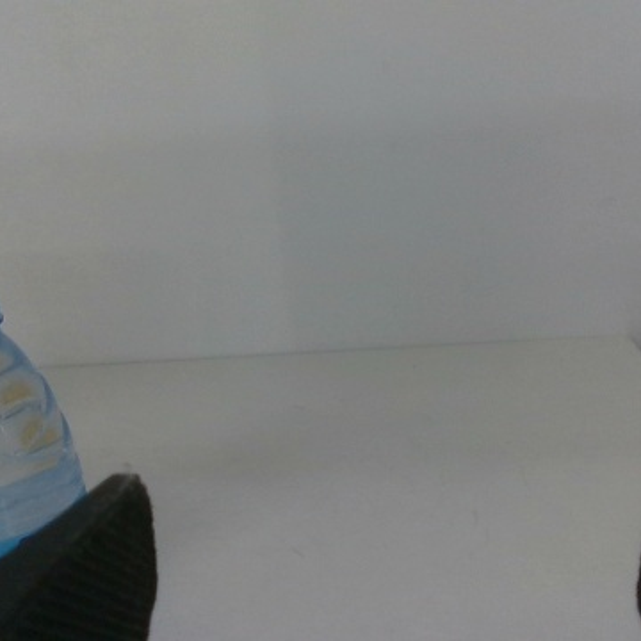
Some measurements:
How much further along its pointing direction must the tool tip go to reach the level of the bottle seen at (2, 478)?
19.5 cm
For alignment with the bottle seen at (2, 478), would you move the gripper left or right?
Left
